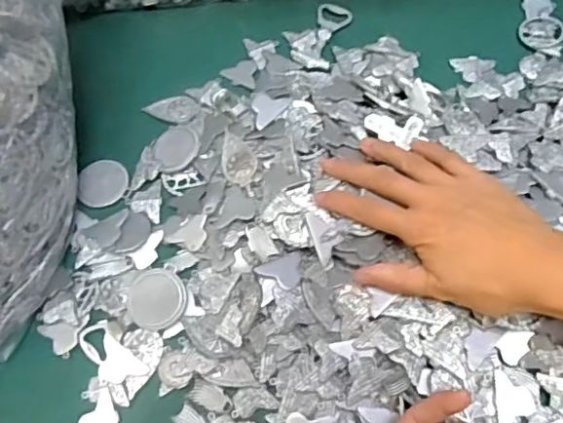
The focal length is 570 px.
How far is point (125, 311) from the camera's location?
0.389m

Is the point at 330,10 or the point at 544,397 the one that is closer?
the point at 544,397

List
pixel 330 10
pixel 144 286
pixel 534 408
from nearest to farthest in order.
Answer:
1. pixel 534 408
2. pixel 144 286
3. pixel 330 10

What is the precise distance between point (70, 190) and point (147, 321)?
10.7 centimetres

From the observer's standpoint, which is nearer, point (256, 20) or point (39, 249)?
point (39, 249)

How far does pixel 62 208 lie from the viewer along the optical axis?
1.277 feet

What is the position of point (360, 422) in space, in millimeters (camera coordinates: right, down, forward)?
(49, 130, 354)

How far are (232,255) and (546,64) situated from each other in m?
0.296

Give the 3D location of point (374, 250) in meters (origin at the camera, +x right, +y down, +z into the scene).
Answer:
(0.060, 0.026, 0.371)

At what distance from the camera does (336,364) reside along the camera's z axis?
35.9cm

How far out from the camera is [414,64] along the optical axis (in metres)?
0.469

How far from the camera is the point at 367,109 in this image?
0.428 m

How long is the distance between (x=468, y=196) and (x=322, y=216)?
0.309 ft

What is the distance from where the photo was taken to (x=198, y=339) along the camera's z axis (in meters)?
0.374

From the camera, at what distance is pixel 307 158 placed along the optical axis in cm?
41.3

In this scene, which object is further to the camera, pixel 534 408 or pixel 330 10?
pixel 330 10

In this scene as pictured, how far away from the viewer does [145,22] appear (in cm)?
49.2

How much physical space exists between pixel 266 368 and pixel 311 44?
269mm

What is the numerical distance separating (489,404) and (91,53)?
0.394 metres

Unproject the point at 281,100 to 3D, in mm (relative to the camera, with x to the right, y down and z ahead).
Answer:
(0, -86, 447)

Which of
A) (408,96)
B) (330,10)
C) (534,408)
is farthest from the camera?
(330,10)

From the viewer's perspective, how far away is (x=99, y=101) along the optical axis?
45.9cm

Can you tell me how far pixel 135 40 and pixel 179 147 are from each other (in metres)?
0.113
